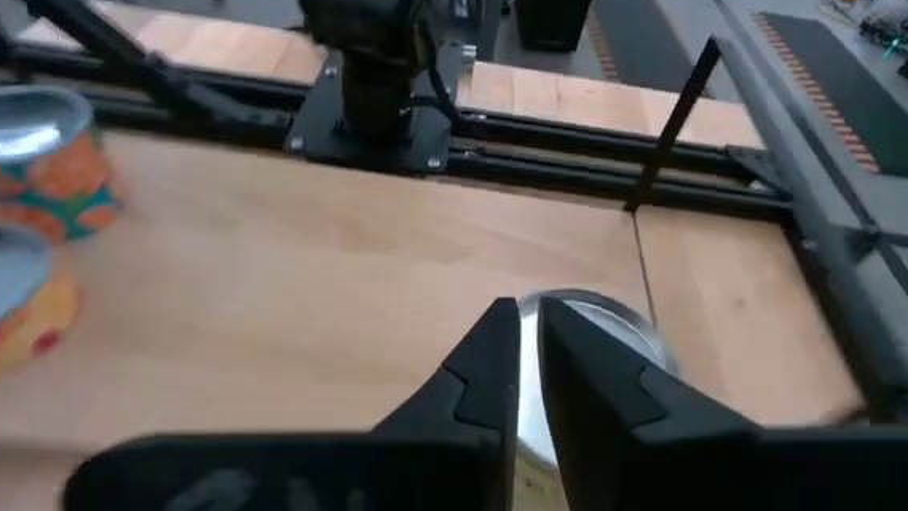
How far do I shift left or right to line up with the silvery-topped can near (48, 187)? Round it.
left by 23 centimeters
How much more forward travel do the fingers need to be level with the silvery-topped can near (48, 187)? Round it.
around 15 centimeters
